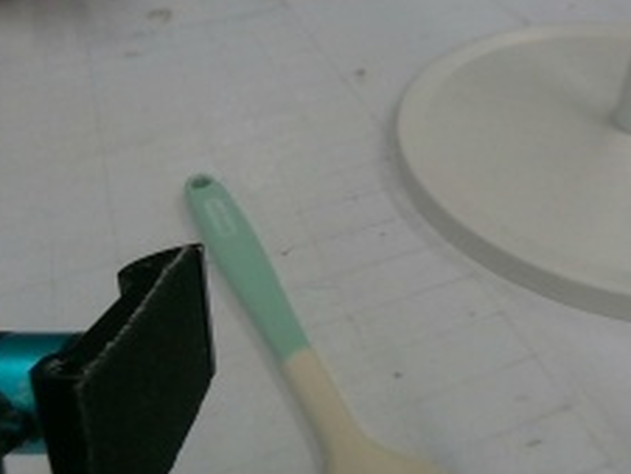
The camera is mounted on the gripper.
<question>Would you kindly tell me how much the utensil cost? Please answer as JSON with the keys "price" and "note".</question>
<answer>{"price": null, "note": "The photo does not show what the utensil cost."}</answer>
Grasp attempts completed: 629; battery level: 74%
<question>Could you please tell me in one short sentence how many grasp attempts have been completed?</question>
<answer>629 grasp attempts have been completed.</answer>
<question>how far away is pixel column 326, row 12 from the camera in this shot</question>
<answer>385 mm</answer>
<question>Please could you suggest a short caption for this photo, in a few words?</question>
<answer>Green-handled utensil on a marked white surface</answer>
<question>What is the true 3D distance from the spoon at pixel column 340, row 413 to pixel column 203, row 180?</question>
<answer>124 mm</answer>
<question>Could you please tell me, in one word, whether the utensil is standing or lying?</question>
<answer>Lying</answer>
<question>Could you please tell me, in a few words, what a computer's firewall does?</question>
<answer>Filters network traffic for security</answer>
